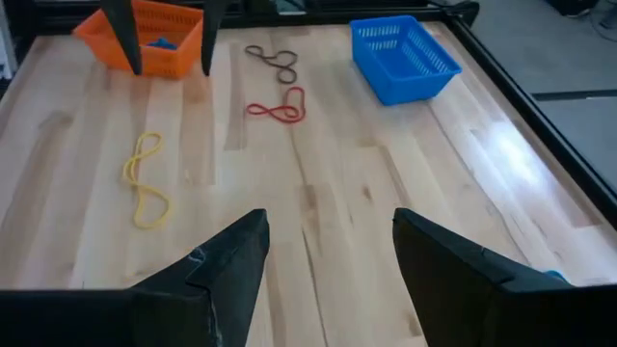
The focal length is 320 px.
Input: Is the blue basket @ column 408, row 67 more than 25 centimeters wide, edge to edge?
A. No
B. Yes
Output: A
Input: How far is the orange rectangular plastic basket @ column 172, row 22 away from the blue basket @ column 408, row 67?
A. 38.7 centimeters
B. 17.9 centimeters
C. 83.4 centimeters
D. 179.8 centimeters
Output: A
